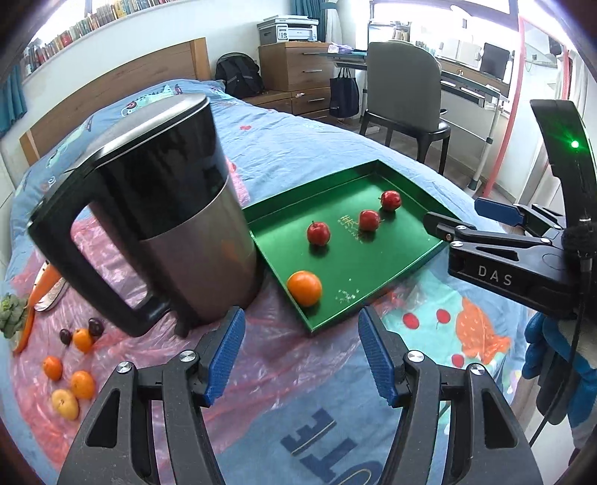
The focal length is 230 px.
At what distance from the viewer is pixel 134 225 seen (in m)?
0.137

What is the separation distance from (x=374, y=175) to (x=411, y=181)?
8.7cm

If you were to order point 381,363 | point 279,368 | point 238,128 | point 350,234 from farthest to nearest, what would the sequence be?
1. point 238,128
2. point 350,234
3. point 279,368
4. point 381,363

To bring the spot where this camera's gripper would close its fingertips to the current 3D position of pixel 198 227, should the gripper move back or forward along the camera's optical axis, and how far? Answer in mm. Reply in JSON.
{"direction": "forward", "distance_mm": 41}

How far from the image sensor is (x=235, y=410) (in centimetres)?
18.9

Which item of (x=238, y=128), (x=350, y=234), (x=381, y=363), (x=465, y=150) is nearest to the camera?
(x=381, y=363)

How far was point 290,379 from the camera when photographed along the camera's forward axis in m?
0.212

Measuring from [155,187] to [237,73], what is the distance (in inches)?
66.92

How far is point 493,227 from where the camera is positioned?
1.080 feet

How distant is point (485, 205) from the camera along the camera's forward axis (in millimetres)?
163

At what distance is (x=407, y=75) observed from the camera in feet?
2.389

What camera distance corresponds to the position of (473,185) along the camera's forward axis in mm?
1179

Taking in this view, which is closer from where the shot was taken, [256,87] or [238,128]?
[238,128]

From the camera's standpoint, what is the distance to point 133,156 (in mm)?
105

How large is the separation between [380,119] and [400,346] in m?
1.244

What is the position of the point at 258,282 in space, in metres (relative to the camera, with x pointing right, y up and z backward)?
(-0.053, -0.039, -0.290)

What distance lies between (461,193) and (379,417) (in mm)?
459

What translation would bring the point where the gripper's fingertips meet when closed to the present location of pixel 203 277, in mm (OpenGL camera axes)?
(-92, 11, -76)

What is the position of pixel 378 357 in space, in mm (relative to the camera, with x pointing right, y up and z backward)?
(33, -44, -84)

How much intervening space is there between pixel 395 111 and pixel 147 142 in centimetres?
119.0

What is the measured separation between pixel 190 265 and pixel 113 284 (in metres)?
0.226

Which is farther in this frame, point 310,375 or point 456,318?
point 456,318

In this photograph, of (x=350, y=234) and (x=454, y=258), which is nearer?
(x=454, y=258)

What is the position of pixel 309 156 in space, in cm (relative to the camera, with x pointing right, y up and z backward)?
(2.4, 21.8, -49.4)

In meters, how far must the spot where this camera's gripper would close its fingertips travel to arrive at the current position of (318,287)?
0.127

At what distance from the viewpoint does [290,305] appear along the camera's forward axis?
0.887ft

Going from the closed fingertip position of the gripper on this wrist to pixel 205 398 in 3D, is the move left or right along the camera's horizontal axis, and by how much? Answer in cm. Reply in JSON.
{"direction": "left", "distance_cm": 3.2}
